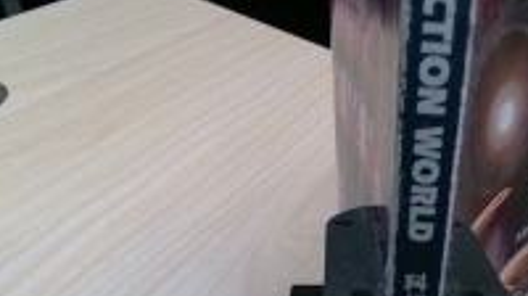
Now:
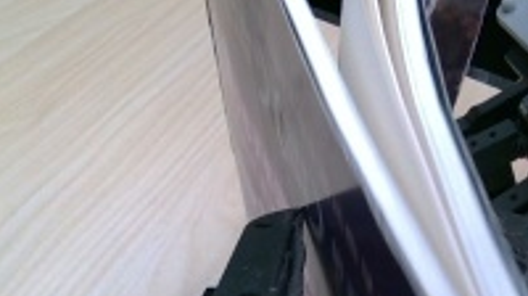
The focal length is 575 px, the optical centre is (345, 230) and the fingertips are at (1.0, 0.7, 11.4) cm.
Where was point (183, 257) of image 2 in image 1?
[238, 288]
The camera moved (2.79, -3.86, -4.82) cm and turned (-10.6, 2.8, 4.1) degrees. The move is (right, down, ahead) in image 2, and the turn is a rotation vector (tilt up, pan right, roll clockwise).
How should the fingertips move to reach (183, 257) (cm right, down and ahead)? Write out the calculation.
Match in image 1: (238, 288)
Lens distortion: small
With the camera's turn undone = (238, 288) rotated by (10.6, -2.8, -4.1) degrees = (210, 190)
Shift in y = 190 - 257 = -67 px
Pixels from centre = 190 - 230 = -40 px
Depth = (focal length * move down - pixels from centre * move ahead) / shift = (575 * (-3.86) - (-40) * (-4.82)) / (-67) = (-2219.5 - 192.8) / (-67) = -2412.3 / (-67) = 36.0 cm
Right of the camera = (x - centre x) * depth / focal length = (183 - 345) * 36.0 / 575 = -10.1 cm
Down from the camera = (y - centre y) * depth / focal length = (257 - 230) * 36.0 / 575 = 1.7 cm
From the fingertips = (right, down, depth) - fingertips = (-10.1, 1.7, 36.0) - (1.0, 0.7, 11.4) = (-11.1, 1.0, 24.6) cm
Would the fingertips close on that exact spot? no
